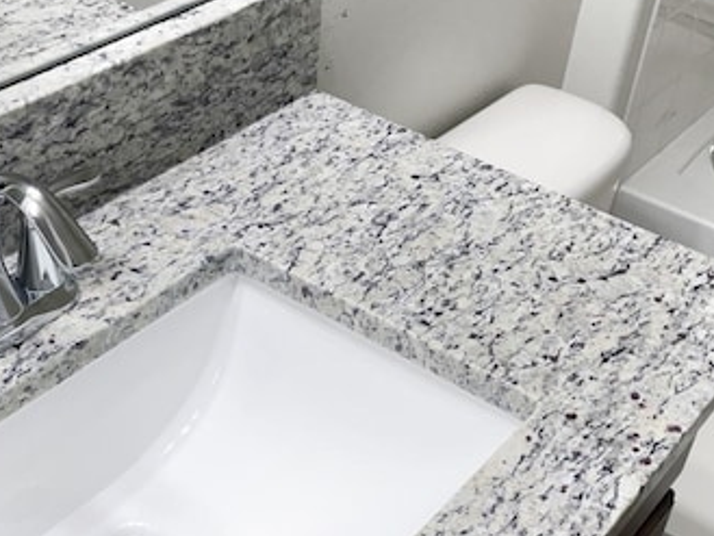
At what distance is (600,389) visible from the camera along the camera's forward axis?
961mm

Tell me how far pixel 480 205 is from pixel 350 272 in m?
0.18

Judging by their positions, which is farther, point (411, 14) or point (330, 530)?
point (411, 14)

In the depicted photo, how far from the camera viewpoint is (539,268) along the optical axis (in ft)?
3.57

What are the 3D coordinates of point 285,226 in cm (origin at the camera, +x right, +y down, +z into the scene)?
(-7, -4, 111)

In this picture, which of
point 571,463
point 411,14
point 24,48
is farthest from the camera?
point 411,14

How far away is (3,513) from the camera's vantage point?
37.0 inches

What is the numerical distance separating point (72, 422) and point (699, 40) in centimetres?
154

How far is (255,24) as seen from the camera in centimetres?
122

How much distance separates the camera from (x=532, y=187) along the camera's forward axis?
1.20 m

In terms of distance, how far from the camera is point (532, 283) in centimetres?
107

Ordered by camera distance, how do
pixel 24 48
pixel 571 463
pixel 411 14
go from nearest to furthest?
pixel 571 463
pixel 24 48
pixel 411 14

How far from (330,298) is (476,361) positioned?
0.14m

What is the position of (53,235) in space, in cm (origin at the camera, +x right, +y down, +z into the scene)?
(-23, -2, 93)

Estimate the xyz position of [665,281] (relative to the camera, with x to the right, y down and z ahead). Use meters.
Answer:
(0.28, 0.01, 1.09)

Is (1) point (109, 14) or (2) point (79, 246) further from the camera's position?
(1) point (109, 14)

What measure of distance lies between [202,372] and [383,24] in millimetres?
599

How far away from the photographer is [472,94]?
1.80 m

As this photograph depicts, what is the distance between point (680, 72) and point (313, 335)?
4.32 ft

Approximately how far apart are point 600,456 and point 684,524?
73 cm

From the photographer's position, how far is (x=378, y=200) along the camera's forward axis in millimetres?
1157

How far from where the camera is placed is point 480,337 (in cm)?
100

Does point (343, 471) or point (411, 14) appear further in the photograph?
point (411, 14)
